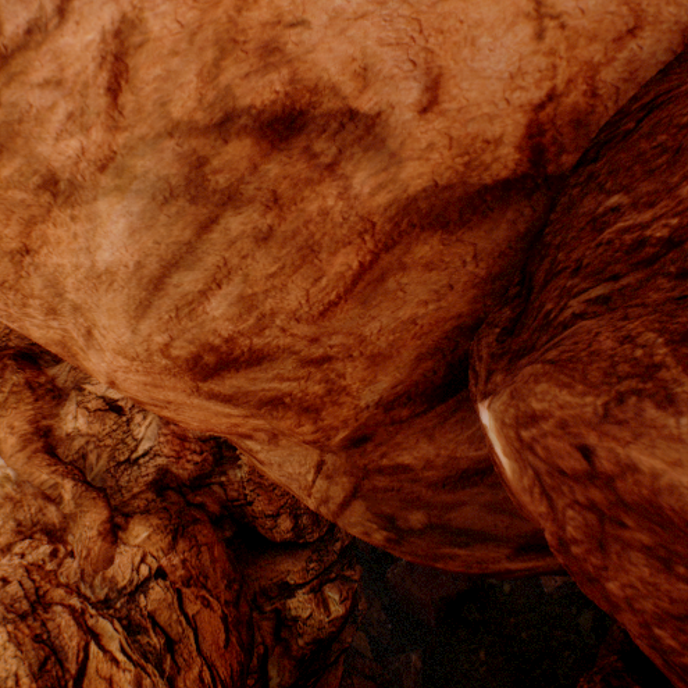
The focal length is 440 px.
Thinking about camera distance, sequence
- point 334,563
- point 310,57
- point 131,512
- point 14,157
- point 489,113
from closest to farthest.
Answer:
point 310,57 < point 489,113 < point 14,157 < point 131,512 < point 334,563

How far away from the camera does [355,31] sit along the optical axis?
141 inches

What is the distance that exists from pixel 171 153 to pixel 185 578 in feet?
37.6

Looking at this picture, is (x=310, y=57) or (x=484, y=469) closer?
(x=310, y=57)

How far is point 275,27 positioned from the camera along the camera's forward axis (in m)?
3.51

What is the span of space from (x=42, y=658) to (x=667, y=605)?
36.9 feet

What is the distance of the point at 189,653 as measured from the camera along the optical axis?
10891mm

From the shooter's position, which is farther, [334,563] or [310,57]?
[334,563]

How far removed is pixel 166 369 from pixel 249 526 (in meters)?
10.5

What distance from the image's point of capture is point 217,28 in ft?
11.6

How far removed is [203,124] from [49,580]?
1136 cm

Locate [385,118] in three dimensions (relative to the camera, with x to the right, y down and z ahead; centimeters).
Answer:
(37, -204, 390)

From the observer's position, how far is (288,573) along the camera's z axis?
588 inches

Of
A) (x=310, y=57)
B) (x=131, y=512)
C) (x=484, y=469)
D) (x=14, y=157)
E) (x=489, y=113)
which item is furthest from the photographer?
(x=131, y=512)

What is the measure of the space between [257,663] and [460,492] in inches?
386

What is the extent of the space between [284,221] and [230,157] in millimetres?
826

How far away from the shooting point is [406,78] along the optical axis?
3.78 m

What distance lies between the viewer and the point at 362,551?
31584 mm

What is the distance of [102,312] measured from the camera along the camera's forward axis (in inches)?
208

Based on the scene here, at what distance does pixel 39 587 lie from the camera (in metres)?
10.2

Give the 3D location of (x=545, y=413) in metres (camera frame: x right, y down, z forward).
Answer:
(1.29, 0.43, 3.03)

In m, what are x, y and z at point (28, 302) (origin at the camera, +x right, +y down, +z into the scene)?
(-4.29, -0.57, 5.72)

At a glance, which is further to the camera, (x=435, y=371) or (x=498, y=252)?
(x=435, y=371)
